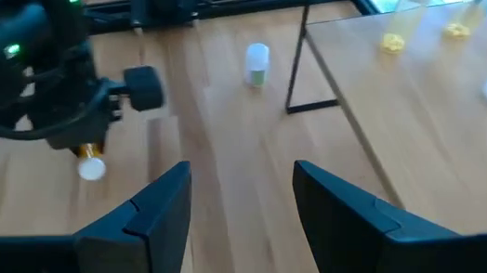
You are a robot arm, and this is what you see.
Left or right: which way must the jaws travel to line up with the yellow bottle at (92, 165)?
Left.
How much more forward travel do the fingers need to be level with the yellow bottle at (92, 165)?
Approx. 23.4 centimeters.
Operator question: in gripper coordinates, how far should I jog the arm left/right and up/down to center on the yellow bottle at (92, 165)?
16.9 centimeters left; 12.9 centimeters down.
